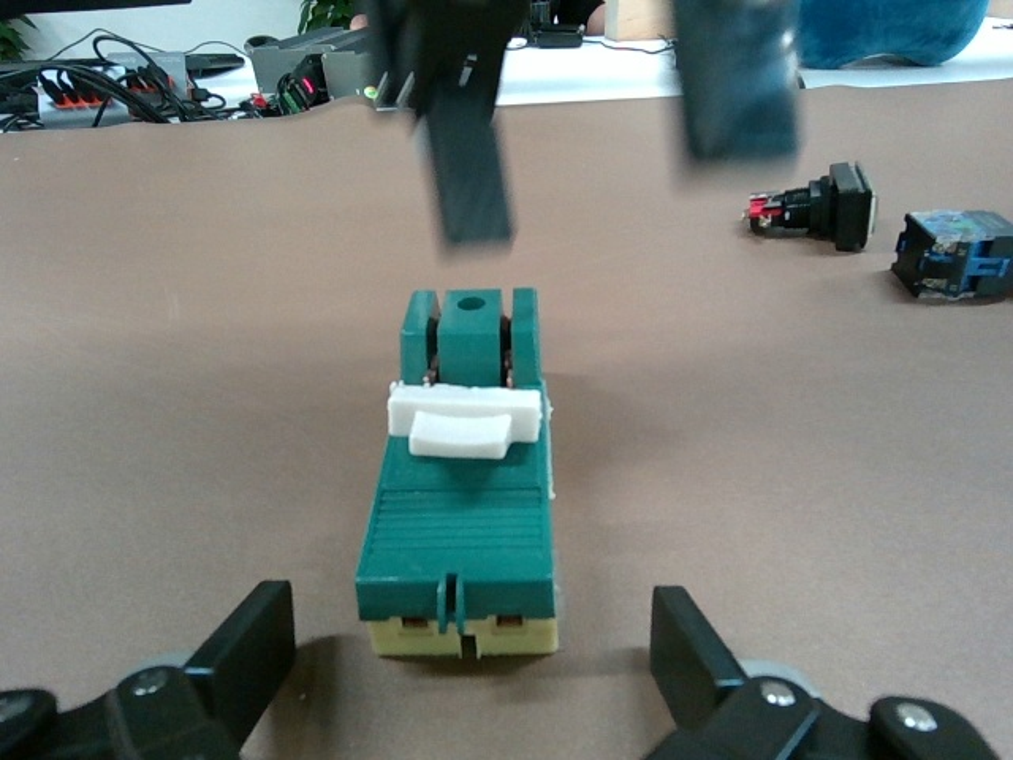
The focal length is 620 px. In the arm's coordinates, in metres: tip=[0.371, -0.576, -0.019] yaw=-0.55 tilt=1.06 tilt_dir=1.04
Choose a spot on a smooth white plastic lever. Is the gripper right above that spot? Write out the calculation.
Smooth white plastic lever: pixel (466, 420)
Going straight down, the gripper lands at: (472, 618)
Error right in the image ≈ 0.000 m
Error up in the image ≈ 0.026 m
Image right, in the arm's axes = (cos(yaw), sin(yaw)) = (cos(-0.55), sin(-0.55)) = (0.853, -0.523)
Image up, in the arm's axes = (-sin(yaw), cos(yaw)) = (0.523, 0.853)
Move = error right × image right + error up × image up = 0.000 × (0.853, -0.523) + 0.026 × (0.523, 0.853) = (0.014, 0.022) m
Target = tip + move = (0.371, -0.576) + (0.014, 0.022) = (0.385, -0.554) m
Length of the move = √(0.014² + 0.022²) = 0.026 m
Lined up (within 0.02 m)? 0.026 ≥ 0.02, so no
